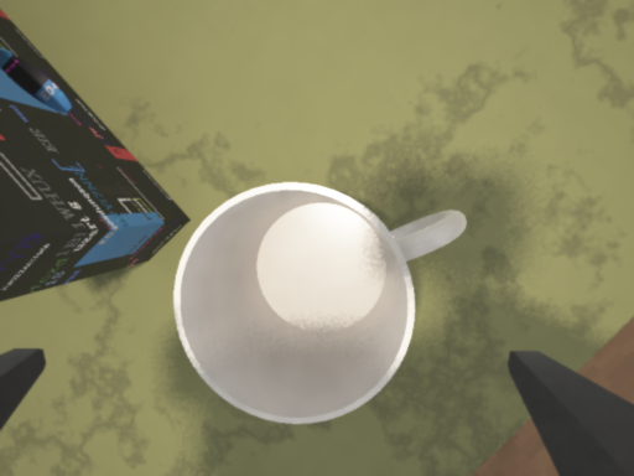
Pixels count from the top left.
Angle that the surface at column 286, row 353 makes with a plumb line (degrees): 5 deg
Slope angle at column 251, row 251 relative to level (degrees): 83 deg
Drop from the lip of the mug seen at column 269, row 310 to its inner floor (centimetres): 10cm
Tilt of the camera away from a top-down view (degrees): 8 deg
